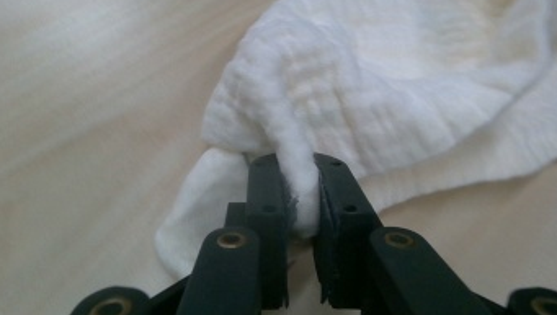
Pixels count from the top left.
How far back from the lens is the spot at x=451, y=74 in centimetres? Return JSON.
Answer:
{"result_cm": 13.8}
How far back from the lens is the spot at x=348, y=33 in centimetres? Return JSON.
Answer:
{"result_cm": 14.0}
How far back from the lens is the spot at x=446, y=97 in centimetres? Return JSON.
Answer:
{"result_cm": 12.1}
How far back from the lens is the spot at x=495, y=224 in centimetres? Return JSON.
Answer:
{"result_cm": 12.1}
